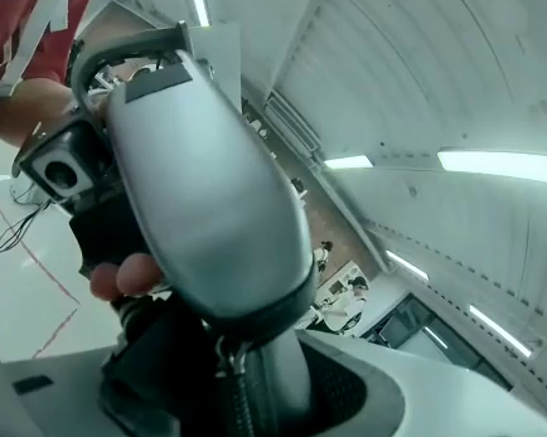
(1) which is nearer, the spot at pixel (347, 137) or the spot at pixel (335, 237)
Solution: the spot at pixel (347, 137)
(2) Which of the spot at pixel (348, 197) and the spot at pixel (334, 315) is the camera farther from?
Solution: the spot at pixel (348, 197)
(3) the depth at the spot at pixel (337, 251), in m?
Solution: approx. 5.07 metres
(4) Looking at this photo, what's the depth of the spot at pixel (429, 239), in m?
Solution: approx. 2.85 metres
